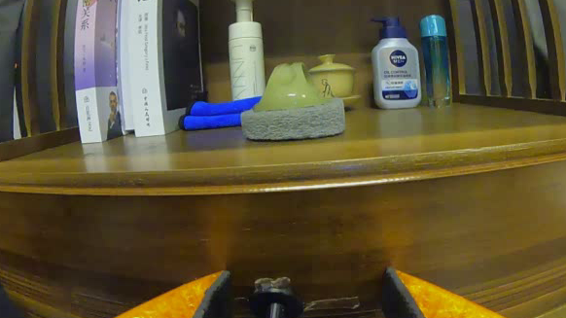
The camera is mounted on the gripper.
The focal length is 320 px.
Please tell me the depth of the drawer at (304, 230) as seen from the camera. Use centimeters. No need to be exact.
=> 13cm
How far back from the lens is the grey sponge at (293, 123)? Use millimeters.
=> 205mm
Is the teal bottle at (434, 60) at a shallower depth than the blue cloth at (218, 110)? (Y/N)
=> N
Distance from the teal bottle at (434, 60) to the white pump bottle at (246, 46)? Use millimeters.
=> 243mm
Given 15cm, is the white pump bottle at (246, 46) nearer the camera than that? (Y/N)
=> N
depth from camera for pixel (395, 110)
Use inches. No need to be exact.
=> 15in
